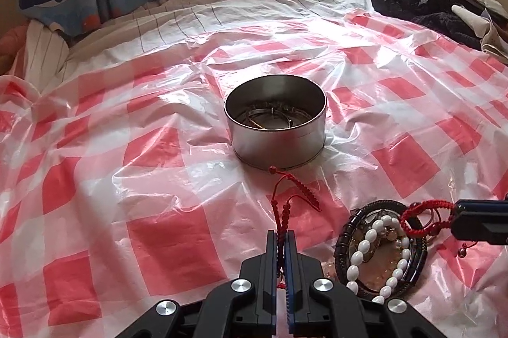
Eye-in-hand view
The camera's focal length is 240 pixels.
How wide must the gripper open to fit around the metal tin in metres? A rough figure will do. 0.09
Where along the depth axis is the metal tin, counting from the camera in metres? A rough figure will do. 0.26
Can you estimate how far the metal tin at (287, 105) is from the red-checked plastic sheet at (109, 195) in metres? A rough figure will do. 0.20
